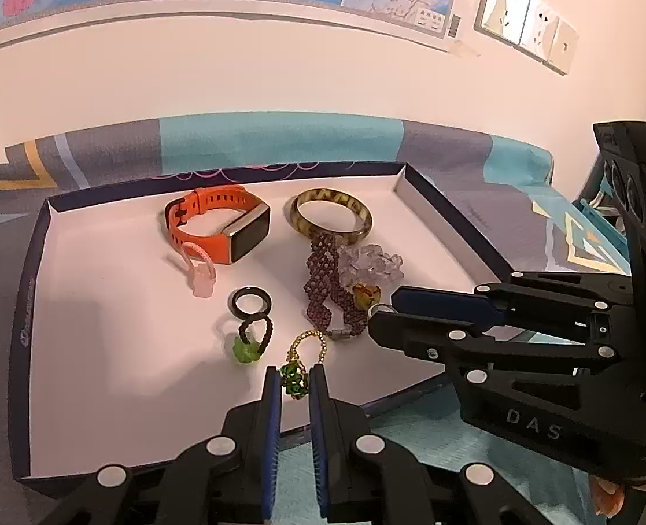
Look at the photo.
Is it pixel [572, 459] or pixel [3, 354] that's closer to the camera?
pixel [572, 459]

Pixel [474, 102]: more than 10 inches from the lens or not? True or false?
true

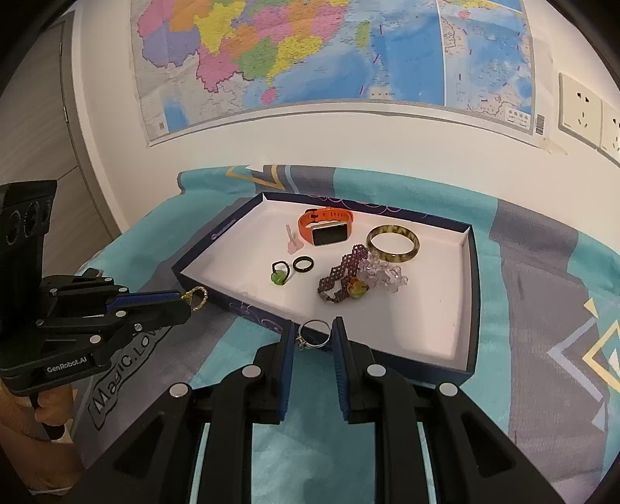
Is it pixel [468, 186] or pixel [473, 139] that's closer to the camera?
pixel [473, 139]

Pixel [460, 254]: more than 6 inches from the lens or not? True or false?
true

